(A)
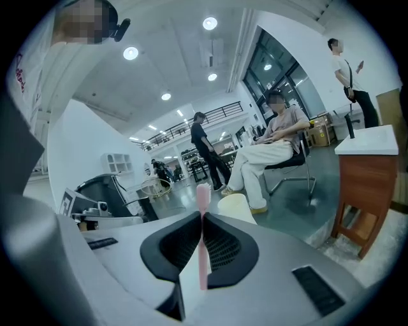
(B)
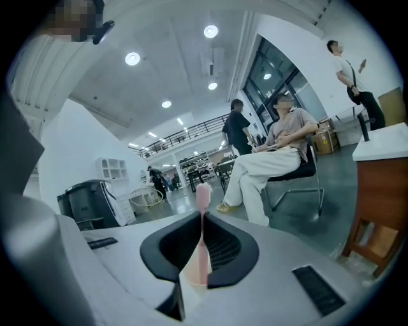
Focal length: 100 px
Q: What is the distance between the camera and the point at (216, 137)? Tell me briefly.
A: Roughly 5.79 meters from the viewpoint.
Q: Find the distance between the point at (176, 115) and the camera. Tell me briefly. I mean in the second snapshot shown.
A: Close to 6.05 meters.
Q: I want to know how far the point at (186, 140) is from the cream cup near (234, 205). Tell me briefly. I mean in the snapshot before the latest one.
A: 6.03 meters
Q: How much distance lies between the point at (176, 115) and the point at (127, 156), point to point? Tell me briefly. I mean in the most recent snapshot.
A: approx 4.33 meters
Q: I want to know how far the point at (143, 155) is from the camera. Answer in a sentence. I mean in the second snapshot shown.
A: I'd say 6.42 meters.
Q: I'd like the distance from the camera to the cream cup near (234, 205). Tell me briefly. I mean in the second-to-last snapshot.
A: 0.24 meters or so.
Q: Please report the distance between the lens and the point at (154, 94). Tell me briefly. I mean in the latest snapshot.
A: Somewhere near 4.43 meters.
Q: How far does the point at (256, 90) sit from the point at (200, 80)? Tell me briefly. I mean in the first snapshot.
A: Roughly 3.24 meters in a straight line.
